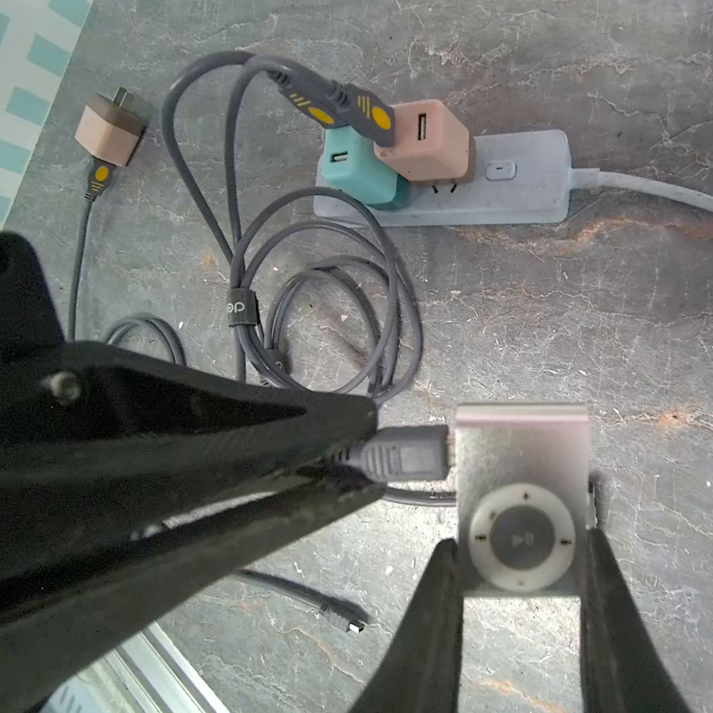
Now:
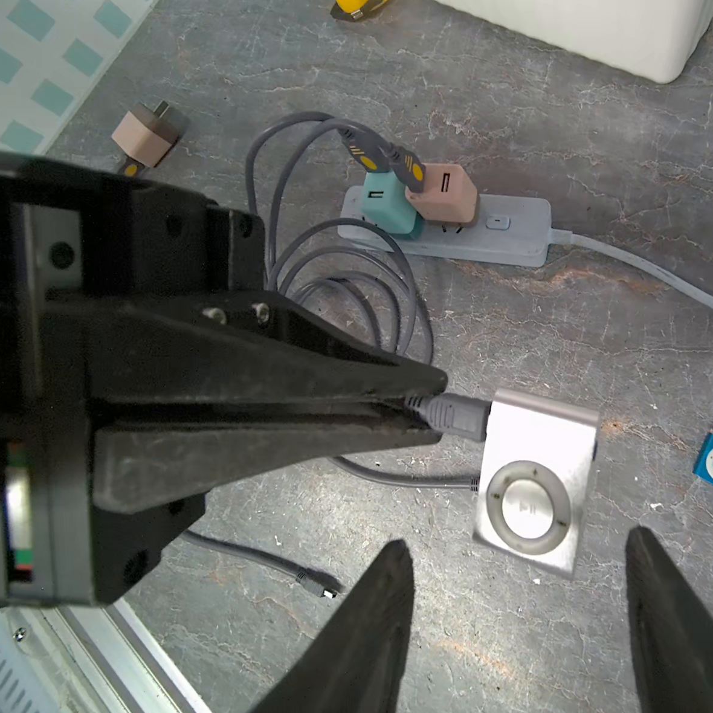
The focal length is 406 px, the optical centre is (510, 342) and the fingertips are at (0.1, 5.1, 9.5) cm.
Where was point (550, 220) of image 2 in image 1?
[568, 157]
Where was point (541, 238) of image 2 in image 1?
[559, 184]
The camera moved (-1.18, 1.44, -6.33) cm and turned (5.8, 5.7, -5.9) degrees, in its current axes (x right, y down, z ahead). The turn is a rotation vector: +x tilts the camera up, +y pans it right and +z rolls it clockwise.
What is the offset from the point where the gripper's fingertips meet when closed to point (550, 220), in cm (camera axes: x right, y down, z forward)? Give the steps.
In image 1: (568, 157)
Lens distortion: small
Without the rotation = (568, 157) rotated by (-5.8, -5.7, 5.9) degrees = (542, 211)
Parallax in y = 211 - 220 = -9 px, too small to triangulate
Estimated depth ≈ 30.6 cm
Right of the camera ≈ 3.0 cm
Down from the camera ≈ -8.5 cm
Offset = (right, down, depth) - fingertips = (3.0, -8.5, 30.6) - (0.1, 5.1, 9.5) = (2.9, -13.6, 21.1) cm
Is that point where the fingertips would close? no
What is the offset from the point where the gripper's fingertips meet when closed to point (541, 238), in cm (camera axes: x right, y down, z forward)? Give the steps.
In image 1: (559, 184)
Lens distortion: small, but non-square pixels can throw off triangulation
Estimated depth ≈ 30.0 cm
Right of the camera ≈ 2.3 cm
Down from the camera ≈ -7.1 cm
Offset = (right, down, depth) - fingertips = (2.3, -7.1, 30.0) - (0.1, 5.1, 9.5) = (2.2, -12.2, 20.5) cm
Is that point where the fingertips would close? no
